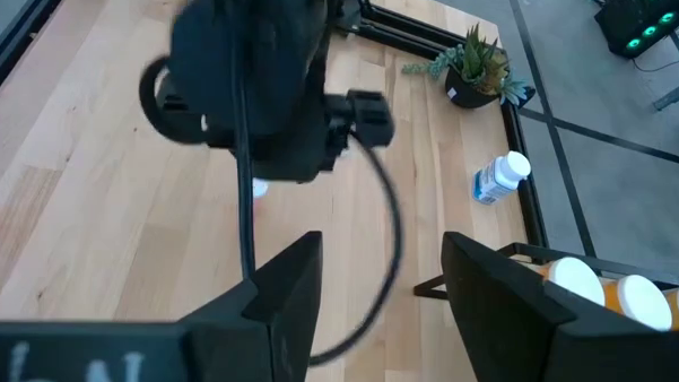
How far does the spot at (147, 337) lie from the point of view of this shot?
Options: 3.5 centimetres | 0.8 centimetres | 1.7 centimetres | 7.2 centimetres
3.5 centimetres

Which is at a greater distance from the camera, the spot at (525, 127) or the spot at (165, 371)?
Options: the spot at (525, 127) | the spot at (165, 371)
the spot at (525, 127)

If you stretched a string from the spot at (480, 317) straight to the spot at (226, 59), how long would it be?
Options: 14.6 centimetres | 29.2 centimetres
14.6 centimetres

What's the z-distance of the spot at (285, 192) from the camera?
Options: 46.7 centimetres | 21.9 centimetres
46.7 centimetres

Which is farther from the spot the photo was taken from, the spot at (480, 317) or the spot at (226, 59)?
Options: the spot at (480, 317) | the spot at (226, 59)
the spot at (226, 59)

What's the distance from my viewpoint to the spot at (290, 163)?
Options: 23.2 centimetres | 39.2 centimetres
23.2 centimetres

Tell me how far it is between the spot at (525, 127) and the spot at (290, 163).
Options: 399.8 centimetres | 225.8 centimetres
225.8 centimetres

